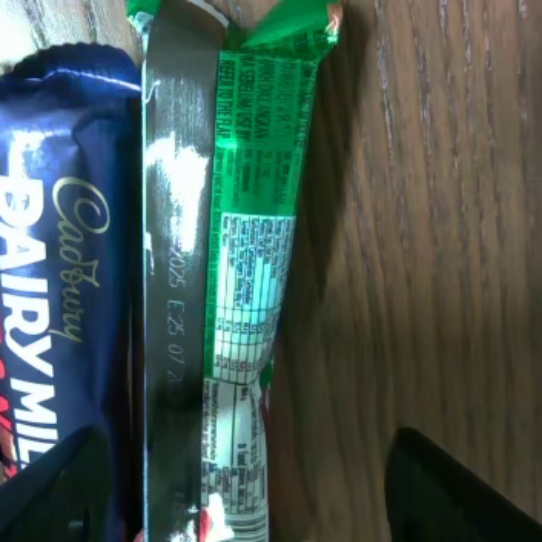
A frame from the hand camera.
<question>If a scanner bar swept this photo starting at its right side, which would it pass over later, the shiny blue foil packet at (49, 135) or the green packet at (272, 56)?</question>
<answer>the shiny blue foil packet</answer>
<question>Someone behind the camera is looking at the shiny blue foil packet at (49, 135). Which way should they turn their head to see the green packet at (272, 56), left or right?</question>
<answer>right</answer>
